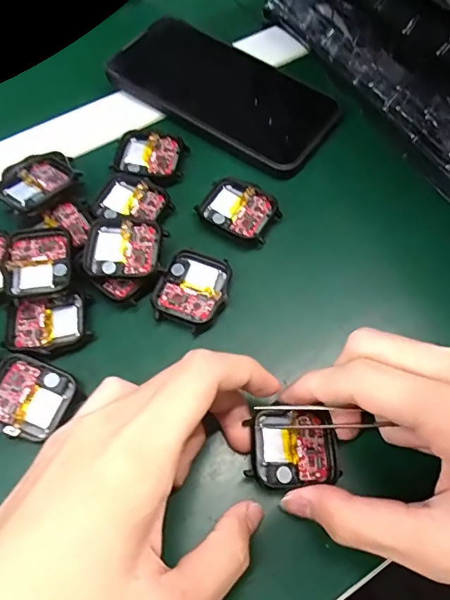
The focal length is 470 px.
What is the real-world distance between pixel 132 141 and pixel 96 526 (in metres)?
0.241

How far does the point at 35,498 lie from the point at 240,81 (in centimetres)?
29.6

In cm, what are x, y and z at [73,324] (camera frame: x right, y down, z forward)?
(-8.4, 1.3, 25.9)

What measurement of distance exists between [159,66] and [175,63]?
0.041ft

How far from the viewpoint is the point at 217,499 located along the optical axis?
22.6 cm

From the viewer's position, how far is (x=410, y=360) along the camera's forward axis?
7.72 inches

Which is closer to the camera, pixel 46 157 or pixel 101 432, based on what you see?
pixel 101 432

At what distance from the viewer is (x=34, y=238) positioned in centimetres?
27.0

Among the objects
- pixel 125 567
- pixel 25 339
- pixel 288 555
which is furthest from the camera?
pixel 25 339

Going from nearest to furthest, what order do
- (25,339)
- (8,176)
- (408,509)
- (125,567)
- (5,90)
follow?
1. (125,567)
2. (408,509)
3. (25,339)
4. (8,176)
5. (5,90)

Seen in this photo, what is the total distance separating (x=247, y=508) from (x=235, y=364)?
67 millimetres

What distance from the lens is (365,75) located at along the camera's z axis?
1.039 ft

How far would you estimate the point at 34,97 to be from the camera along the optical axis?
0.516 m

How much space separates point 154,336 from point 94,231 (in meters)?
0.071

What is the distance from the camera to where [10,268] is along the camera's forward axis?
0.861ft

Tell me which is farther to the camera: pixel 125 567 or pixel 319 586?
pixel 319 586

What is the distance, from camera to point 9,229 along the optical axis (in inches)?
11.13

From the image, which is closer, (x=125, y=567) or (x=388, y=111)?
(x=125, y=567)

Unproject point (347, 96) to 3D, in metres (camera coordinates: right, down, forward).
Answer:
(0.089, -0.149, 0.342)

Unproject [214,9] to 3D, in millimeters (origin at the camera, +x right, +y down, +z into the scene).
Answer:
(-11, -282, 455)

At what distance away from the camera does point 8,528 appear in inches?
6.74

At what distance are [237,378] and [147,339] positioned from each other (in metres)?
0.085

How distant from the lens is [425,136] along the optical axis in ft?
0.979
